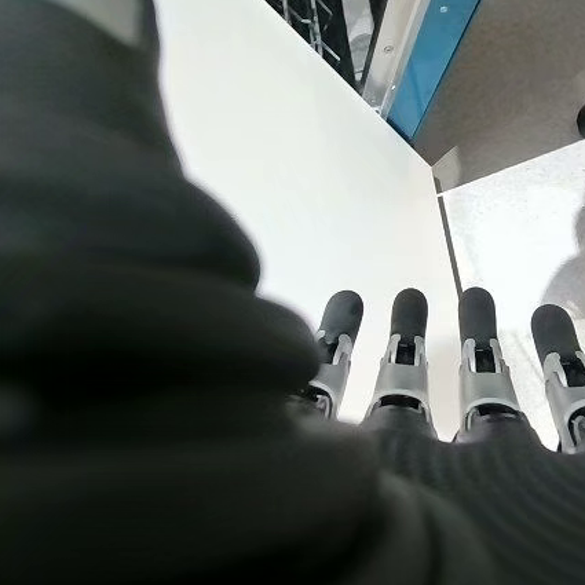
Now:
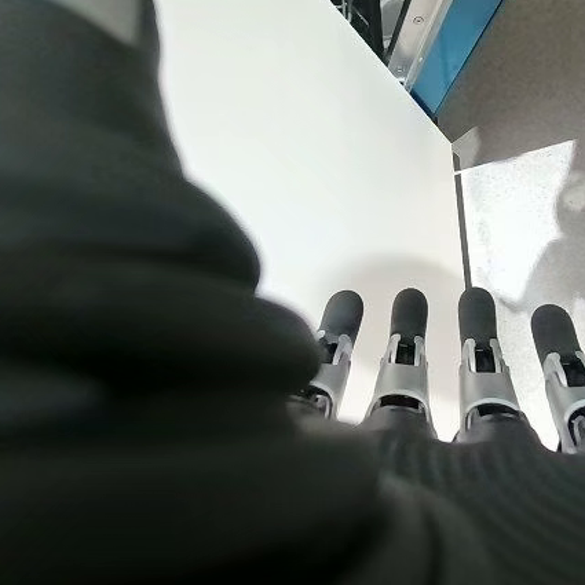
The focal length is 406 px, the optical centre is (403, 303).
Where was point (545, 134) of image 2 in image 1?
[521, 149]
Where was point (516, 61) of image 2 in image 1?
[485, 83]
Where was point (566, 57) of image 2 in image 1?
[532, 75]
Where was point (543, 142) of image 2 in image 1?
[519, 157]
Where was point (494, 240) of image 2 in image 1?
[483, 256]
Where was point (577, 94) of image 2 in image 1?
[547, 109]
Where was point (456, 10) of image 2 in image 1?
[424, 37]
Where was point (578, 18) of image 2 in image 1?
[540, 38]
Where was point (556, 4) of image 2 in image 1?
[517, 27]
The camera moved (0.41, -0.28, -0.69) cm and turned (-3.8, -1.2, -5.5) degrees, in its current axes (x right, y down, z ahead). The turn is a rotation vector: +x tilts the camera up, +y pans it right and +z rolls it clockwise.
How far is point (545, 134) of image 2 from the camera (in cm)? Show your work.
In image 1: (521, 149)
Lens distortion: small
With the camera's turn undone = (521, 149) rotated by (3.8, 1.2, 5.5) degrees = (550, 129)
Shift in x = 550 - 545 = 5 px, too small to triangulate
Depth by eye ≈ 55.6 cm
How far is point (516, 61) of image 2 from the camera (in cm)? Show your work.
In image 1: (485, 83)
Lens distortion: small
With the camera's turn undone = (485, 83) rotated by (3.8, 1.2, 5.5) degrees = (520, 55)
Shift in y = 55 - 61 = -6 px, too small to triangulate
Depth by eye ≈ 58.3 cm
